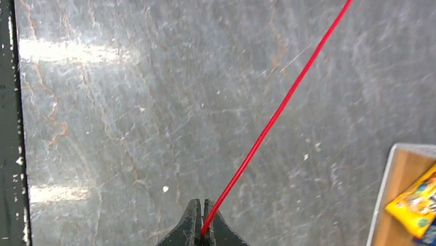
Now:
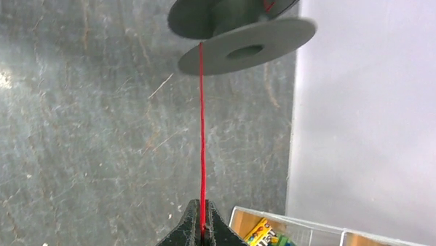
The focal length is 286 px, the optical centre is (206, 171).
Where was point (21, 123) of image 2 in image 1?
[128, 48]
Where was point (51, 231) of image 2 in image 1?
[170, 172]
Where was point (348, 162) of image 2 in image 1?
out of view
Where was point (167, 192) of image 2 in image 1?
[301, 125]
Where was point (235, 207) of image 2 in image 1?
[395, 145]
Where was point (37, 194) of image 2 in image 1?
[152, 130]
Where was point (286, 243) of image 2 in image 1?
out of view
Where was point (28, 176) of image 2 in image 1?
[142, 109]
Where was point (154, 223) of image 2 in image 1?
[286, 165]
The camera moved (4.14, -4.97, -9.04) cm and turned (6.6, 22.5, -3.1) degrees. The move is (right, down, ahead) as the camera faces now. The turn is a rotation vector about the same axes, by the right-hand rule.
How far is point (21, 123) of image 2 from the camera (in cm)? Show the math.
In image 1: (128, 48)
Lens distortion: small
With the camera's turn undone = (128, 48) rotated by (-6.6, -22.5, 3.1) degrees = (0, 57)
Parallax in y = 57 - 123 = -66 px
Pixels from centre = 57 - 171 = -114 px
Depth = (focal length * move down - pixels from centre * move ahead) / parallax = (286 * (-4.97) - (-114) * (-9.04)) / (-66) = (-1421.42 - 1030.56) / (-66) = -2451.98 / (-66) = 37.2 cm
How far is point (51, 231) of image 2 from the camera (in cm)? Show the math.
In image 1: (170, 172)
Lens distortion: small
With the camera's turn undone = (170, 172) rotated by (-6.6, -22.5, 3.1) degrees = (41, 202)
Parallax in y = 202 - 231 = -29 px
Pixels from centre = 202 - 171 = 31 px
Depth = (focal length * move down - pixels from centre * move ahead) / parallax = (286 * (-4.97) - 31 * (-9.04)) / (-29) = (-1421.42 - (-280.24)) / (-29) = -1141.18 / (-29) = 39.4 cm
